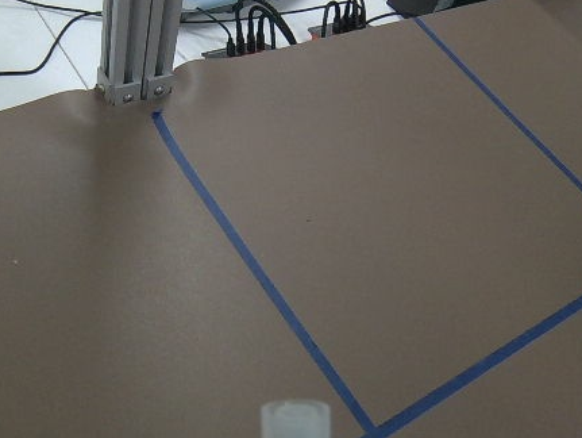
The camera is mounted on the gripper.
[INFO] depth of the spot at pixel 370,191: 24.4 in.
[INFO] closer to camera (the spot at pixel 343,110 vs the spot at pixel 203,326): The spot at pixel 203,326.
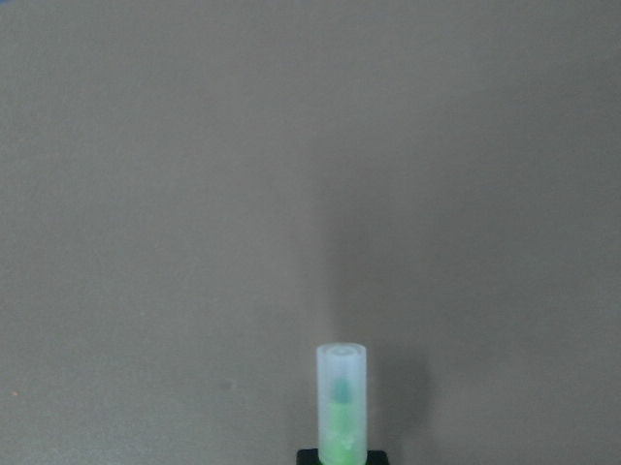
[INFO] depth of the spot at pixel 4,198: 6.7 in.
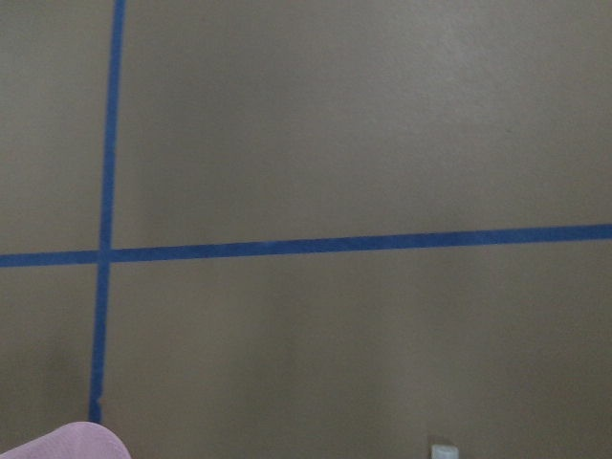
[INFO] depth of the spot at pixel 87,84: 12.6 in.
